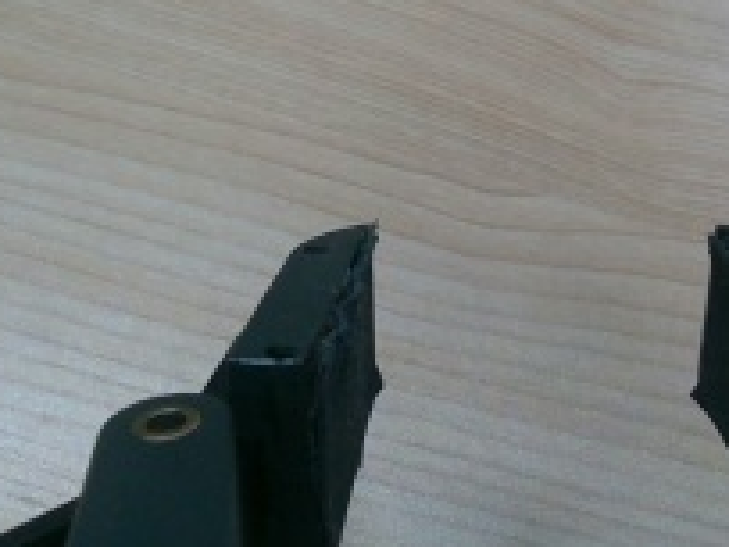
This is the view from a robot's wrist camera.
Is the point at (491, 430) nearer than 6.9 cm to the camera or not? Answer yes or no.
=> no
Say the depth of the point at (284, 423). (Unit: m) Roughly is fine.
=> 0.08 m
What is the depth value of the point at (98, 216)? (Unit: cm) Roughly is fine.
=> 18 cm
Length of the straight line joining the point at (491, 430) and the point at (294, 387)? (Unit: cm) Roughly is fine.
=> 9 cm
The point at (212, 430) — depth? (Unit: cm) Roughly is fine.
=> 7 cm
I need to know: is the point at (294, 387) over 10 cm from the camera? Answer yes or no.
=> no
